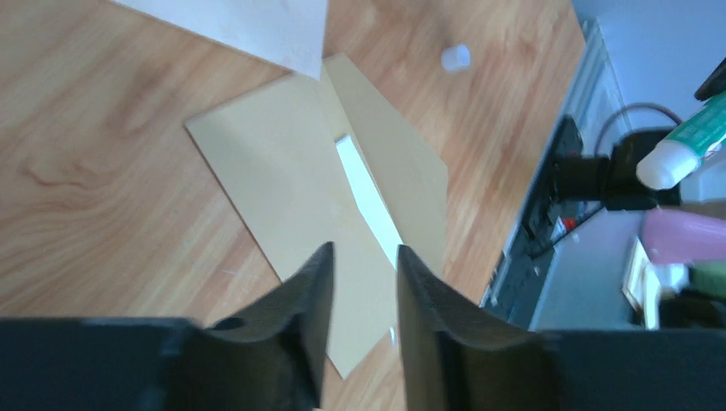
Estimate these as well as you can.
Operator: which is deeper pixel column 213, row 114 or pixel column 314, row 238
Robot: The farther one is pixel column 314, row 238.
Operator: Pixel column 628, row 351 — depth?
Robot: Its depth is about 1.3 inches.
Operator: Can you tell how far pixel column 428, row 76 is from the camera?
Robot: 13.7 inches or so.
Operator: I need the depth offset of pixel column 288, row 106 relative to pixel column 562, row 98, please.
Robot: Approximately -11.1 inches.
